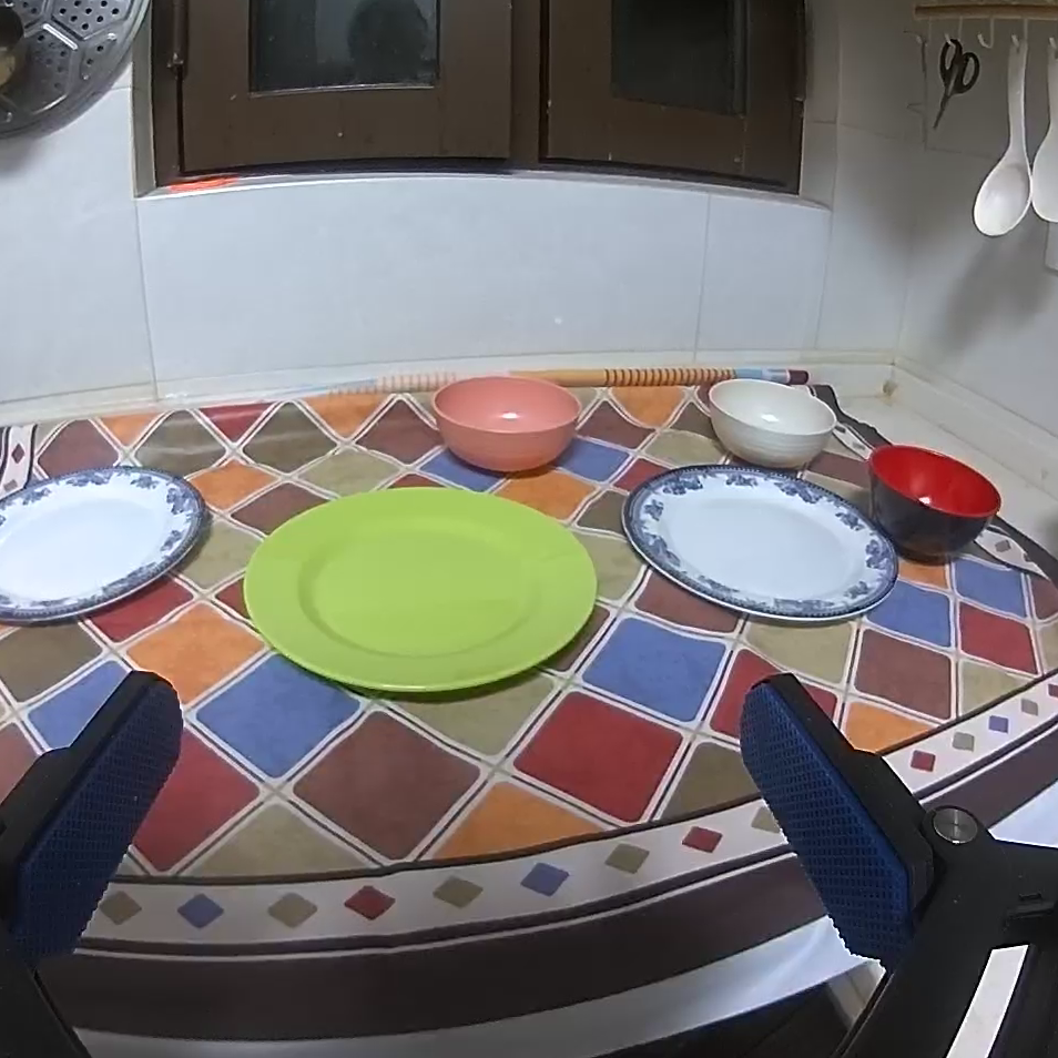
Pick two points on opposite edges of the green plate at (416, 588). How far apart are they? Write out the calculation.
Actual size ≈ 20.5 cm
Edge pixels: (244, 590), (594, 590)
Size in the image = 594 − 244 = 350 px
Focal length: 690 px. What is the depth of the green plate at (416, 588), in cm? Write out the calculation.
Distance from the camera = focal length × actual size / size in the image = 690 × 20.5 / 350 = 40.4 cm
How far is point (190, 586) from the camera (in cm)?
41.2
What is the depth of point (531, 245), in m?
0.63
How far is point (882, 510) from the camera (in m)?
0.44
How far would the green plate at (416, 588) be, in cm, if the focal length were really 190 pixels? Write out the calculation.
Distance from the camera = focal length × actual size / size in the image = 190 × 20.5 / 350 = 11.1 cm
